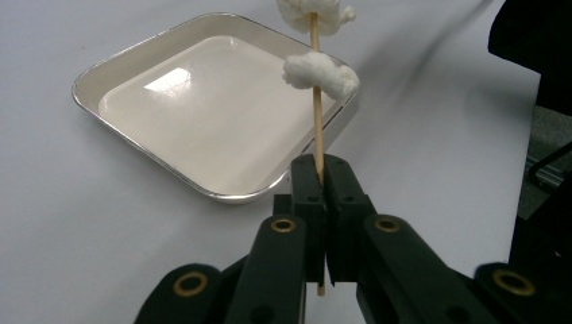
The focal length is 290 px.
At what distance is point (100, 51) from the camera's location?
0.233 m

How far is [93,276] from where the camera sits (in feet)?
0.432

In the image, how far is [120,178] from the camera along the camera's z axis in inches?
6.45

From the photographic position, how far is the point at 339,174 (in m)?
0.087

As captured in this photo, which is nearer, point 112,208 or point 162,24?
point 112,208

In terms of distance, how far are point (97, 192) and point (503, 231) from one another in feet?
0.754

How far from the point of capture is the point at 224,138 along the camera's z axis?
188 mm

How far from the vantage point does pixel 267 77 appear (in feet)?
0.761

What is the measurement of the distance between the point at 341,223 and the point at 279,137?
0.126 m

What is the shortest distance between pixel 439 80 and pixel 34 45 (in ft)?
1.104

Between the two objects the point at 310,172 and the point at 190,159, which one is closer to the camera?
the point at 310,172

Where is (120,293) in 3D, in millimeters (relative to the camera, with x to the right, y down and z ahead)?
(-73, 58, 128)

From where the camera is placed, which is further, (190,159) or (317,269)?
(190,159)

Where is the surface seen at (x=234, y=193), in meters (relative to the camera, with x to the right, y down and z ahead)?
(-0.029, 0.018, 0.164)

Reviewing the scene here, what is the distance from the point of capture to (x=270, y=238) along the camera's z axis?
6.5 centimetres

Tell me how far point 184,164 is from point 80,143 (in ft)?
0.215

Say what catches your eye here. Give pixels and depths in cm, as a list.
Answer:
- tray [135,61]: 21.2 cm

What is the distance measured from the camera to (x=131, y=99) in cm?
20.1
